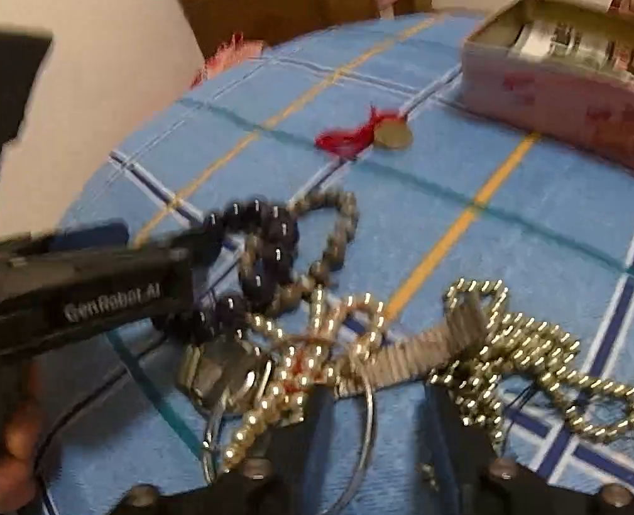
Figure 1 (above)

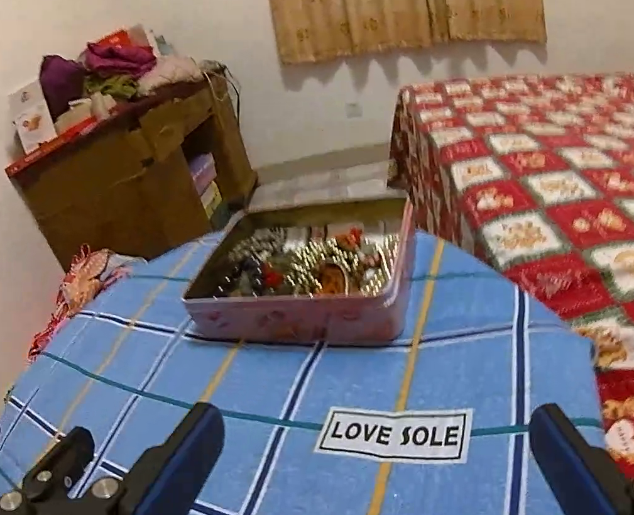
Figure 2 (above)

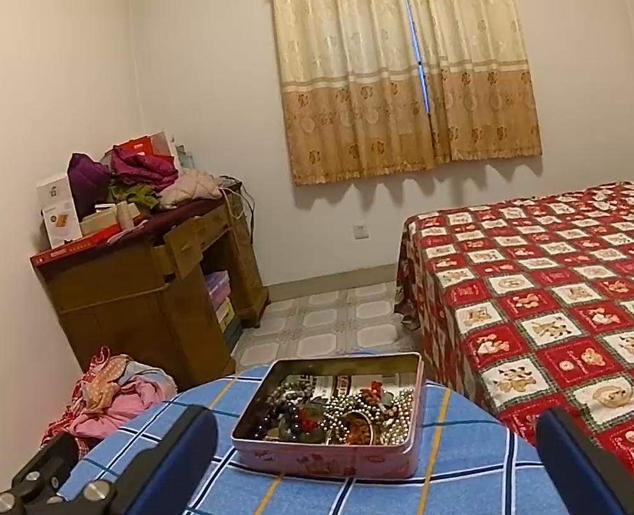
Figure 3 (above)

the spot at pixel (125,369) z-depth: 125.9 centimetres
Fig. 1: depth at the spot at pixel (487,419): 10.4 centimetres
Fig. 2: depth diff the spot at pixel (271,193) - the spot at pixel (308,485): 204.3 centimetres
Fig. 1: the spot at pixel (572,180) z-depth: 16.1 centimetres
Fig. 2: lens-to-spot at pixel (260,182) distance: 240.1 centimetres
